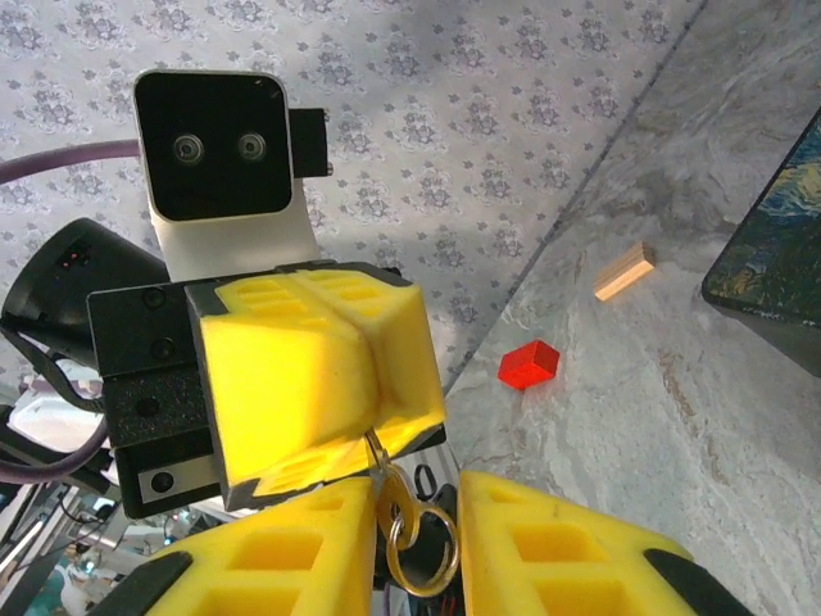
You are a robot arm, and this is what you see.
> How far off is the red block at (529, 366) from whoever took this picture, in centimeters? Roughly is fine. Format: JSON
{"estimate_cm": 50}
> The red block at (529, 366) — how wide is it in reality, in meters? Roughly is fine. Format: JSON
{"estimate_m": 0.04}
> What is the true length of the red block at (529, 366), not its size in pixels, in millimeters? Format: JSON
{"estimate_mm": 67}
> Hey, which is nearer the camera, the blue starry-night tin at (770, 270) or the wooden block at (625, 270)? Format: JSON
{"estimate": "blue starry-night tin"}
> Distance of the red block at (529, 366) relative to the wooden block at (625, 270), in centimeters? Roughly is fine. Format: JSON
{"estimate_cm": 13}
